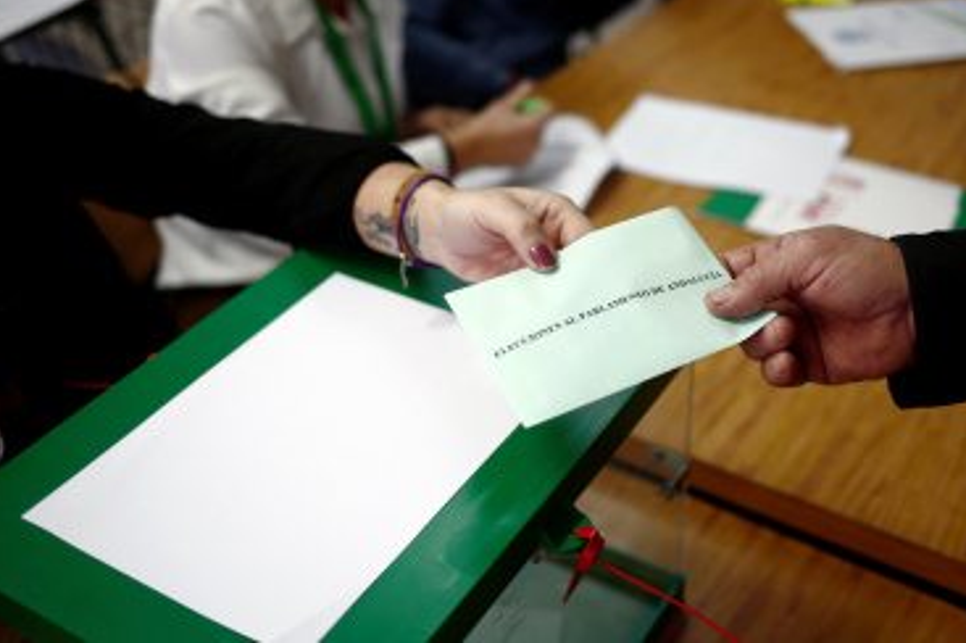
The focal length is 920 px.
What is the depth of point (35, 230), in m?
0.739
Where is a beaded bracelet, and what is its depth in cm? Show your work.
Position in the image: (401, 220)
Edges: (404, 288), (417, 172)
Span in the image = √((417 − 404)² + (288 − 172)²) = 117 px
Actual span ≈ 8.3 cm
Distance = focal length × actual span / span in the image = 920 × 8.3 / 117 = 65.3 cm
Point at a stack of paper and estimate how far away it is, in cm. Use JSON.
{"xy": [859, 204], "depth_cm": 95.7}
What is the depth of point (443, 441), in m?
0.524
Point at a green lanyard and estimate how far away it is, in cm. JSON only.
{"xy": [351, 75], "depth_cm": 115.3}
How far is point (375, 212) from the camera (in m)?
0.664
